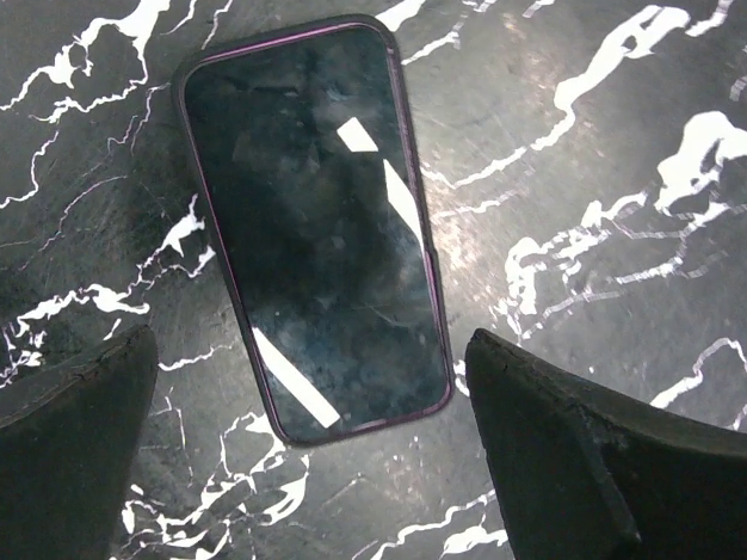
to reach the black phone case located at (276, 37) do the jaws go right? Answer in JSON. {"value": false}
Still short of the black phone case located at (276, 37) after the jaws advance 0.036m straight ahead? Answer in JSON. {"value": true}
